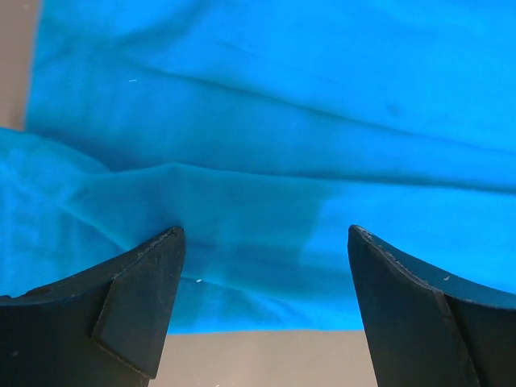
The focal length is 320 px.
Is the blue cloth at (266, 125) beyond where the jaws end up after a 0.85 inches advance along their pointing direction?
yes
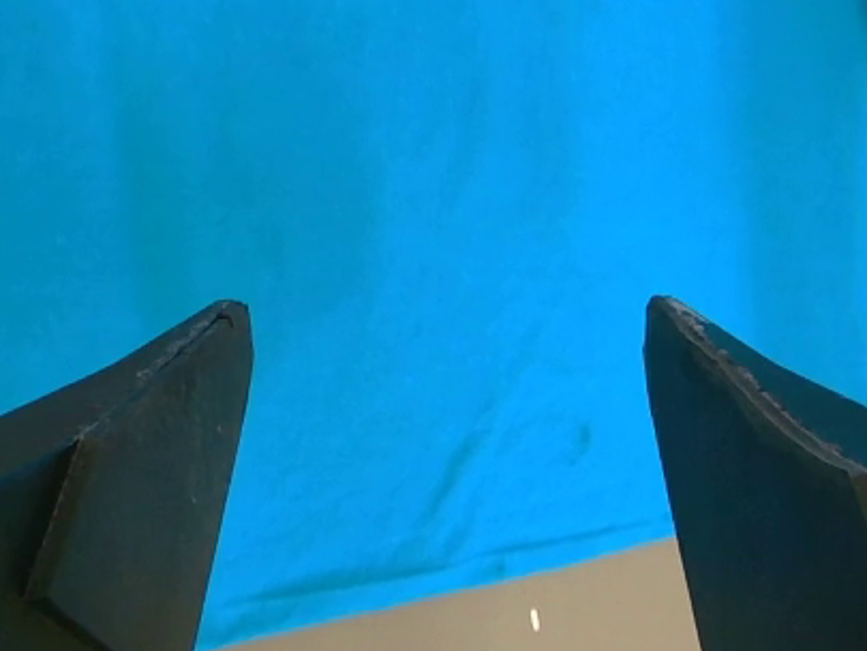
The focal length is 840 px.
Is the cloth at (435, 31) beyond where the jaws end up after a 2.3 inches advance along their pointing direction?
yes
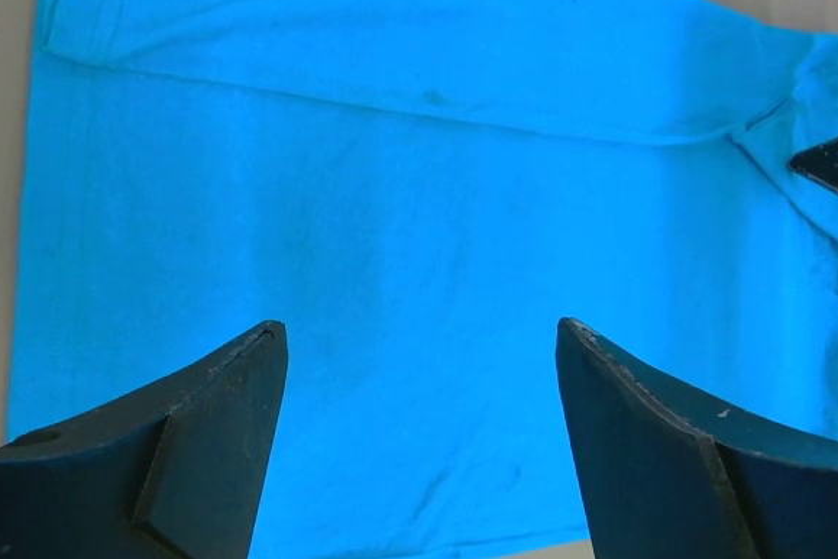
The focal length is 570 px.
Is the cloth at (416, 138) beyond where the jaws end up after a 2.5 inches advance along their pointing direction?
yes
